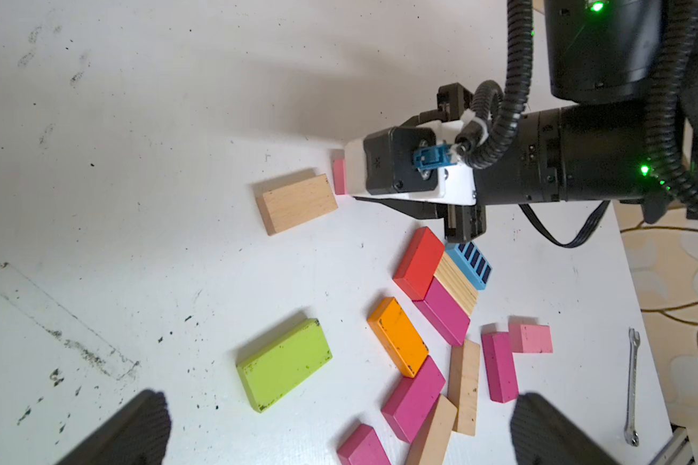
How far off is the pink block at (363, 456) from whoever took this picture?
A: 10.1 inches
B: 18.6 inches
A
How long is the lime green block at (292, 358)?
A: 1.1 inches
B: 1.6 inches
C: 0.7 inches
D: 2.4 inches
D
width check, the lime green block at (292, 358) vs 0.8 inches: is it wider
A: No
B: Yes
B
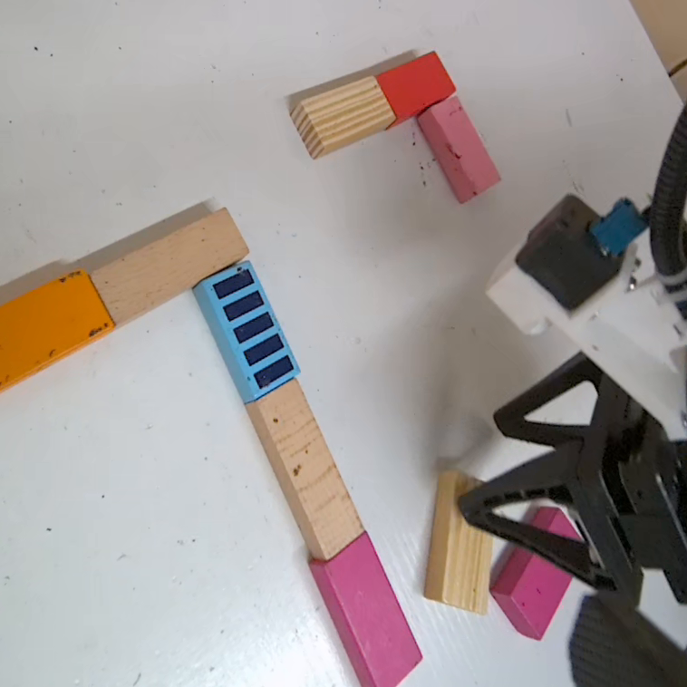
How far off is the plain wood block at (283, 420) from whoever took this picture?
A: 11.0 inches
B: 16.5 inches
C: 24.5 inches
A
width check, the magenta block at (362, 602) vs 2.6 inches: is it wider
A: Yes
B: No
B
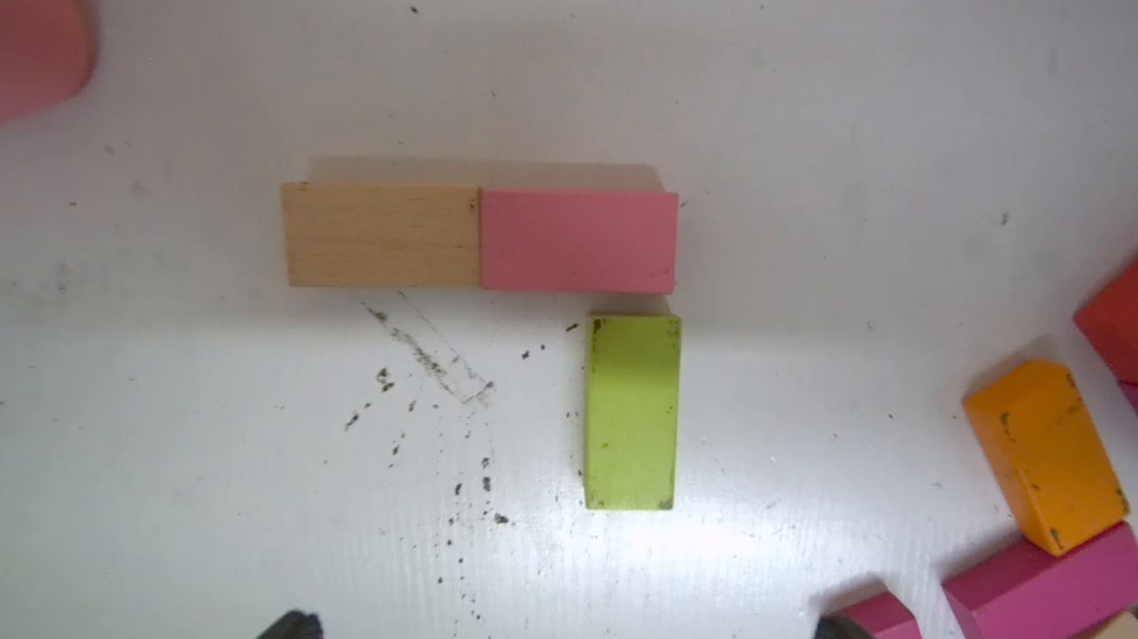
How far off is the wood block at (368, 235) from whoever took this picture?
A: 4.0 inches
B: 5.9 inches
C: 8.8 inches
B
